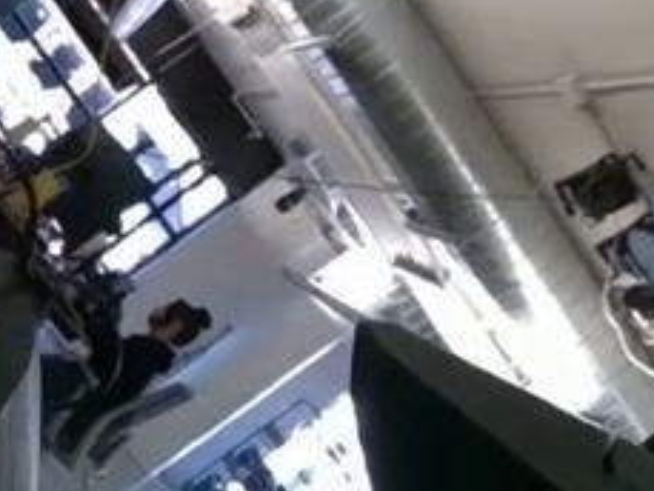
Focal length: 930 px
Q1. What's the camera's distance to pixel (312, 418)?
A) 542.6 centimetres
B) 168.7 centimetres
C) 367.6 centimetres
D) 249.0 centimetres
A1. A) 542.6 centimetres

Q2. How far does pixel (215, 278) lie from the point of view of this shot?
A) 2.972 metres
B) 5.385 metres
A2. B) 5.385 metres

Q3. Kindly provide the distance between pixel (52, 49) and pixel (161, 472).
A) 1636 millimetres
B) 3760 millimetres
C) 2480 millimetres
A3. C) 2480 millimetres

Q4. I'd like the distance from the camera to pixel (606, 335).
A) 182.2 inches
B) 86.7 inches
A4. A) 182.2 inches

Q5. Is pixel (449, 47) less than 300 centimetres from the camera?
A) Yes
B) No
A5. B) No

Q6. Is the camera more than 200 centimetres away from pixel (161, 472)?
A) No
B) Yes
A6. B) Yes

